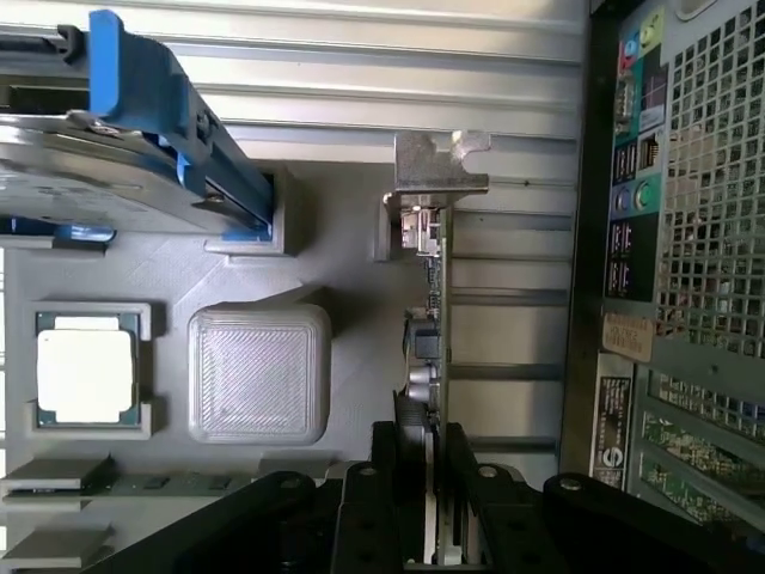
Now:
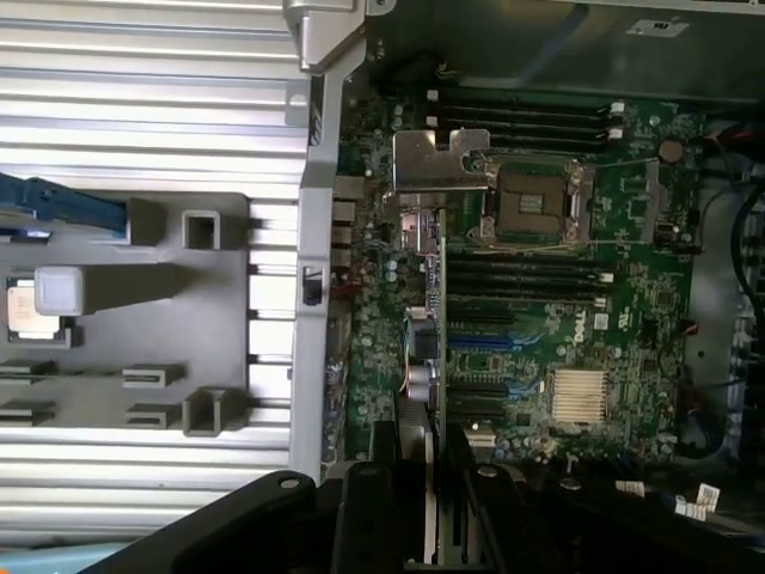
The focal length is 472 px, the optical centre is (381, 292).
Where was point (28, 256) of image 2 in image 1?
[71, 275]
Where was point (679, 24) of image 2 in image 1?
out of view
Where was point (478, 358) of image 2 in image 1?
out of view
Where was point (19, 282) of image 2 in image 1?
[60, 324]
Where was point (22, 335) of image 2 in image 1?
[63, 417]
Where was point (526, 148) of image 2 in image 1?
out of view
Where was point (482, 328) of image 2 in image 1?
out of view
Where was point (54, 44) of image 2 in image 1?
out of view
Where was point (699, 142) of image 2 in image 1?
out of view
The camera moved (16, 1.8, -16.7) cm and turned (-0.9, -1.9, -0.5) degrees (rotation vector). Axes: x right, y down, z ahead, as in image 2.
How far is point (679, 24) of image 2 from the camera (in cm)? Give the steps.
Match in image 1: out of view, so can't triangulate
Depth ≈ 27.0 cm
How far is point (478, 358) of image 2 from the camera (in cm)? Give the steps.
Match in image 1: out of view, so can't triangulate
Depth ≈ 39.5 cm
